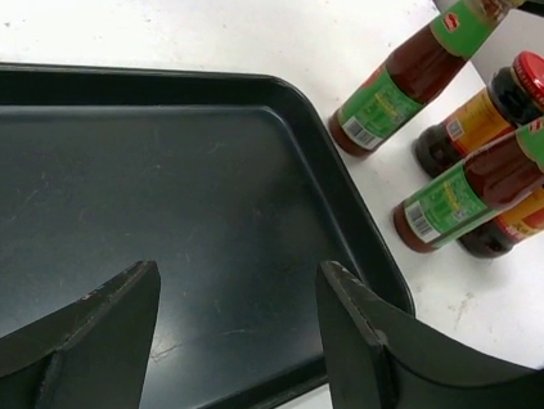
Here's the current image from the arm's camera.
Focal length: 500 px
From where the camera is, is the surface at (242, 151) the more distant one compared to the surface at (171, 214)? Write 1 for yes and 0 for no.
1
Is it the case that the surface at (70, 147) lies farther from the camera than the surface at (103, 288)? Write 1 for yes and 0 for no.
1
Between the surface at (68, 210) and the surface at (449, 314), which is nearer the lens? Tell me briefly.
It looks like the surface at (68, 210) is nearer.
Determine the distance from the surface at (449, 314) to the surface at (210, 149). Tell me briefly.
~24.6 centimetres
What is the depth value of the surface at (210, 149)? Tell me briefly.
I'd say 37.9 centimetres.
